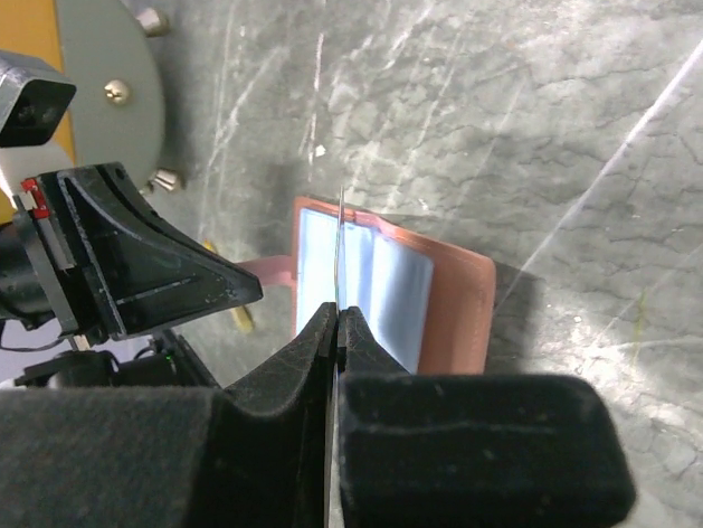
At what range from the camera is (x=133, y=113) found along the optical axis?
39.6cm

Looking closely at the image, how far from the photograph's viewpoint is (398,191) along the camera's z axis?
0.690ft

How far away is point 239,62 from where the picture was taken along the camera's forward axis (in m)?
0.321

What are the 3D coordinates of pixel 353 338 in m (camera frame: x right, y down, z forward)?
(0.001, 0.018, 0.109)

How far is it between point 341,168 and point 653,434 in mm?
181

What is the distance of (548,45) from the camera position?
145 millimetres

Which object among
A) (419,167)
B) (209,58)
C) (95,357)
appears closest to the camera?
(419,167)

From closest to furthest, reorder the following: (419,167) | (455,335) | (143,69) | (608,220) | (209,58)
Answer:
(608,220), (455,335), (419,167), (209,58), (143,69)

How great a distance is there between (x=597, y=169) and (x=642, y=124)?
0.68 inches

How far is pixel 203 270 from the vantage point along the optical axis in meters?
0.261

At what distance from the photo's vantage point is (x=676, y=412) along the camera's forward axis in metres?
0.130

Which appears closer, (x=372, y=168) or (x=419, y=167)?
(x=419, y=167)

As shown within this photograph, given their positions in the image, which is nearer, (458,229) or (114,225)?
(458,229)

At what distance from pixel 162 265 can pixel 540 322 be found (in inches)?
8.06

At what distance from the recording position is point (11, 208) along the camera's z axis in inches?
13.85

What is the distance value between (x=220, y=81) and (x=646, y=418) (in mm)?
351

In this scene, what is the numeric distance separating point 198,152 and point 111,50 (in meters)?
0.110

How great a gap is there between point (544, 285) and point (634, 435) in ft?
0.182

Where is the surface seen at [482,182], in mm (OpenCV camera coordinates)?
(52, -32, 173)

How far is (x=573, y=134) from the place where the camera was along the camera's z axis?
14.3 centimetres

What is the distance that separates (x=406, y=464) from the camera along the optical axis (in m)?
0.030

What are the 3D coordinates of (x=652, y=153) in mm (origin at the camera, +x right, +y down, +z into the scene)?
(88, -32, 126)
